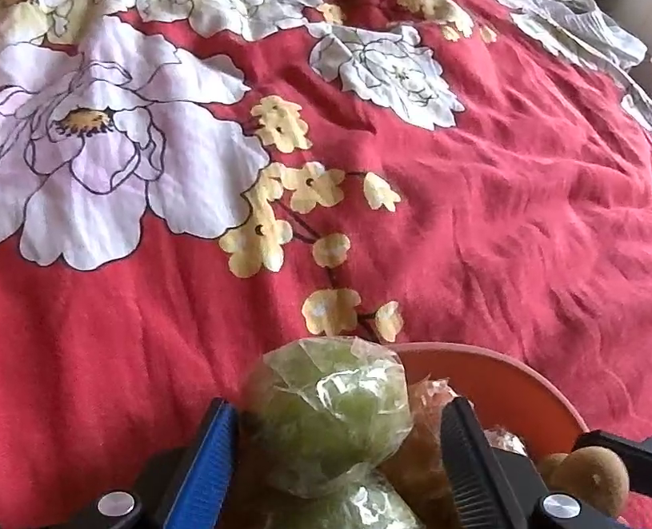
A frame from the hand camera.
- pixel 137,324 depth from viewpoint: 15.3 cm
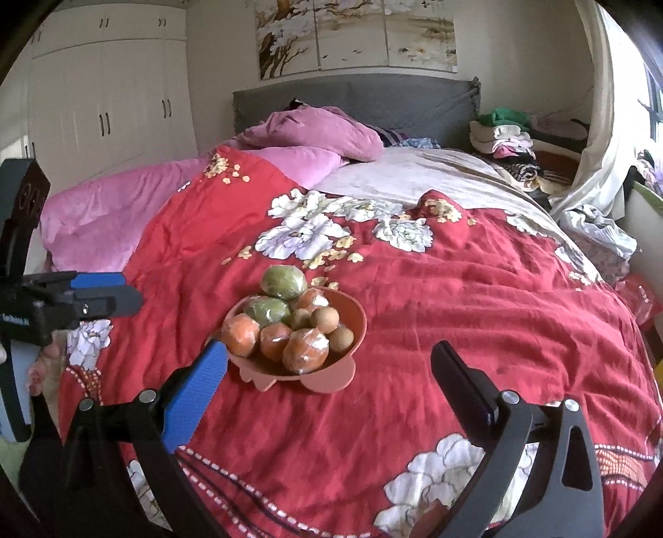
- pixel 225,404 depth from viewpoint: 19.5 cm
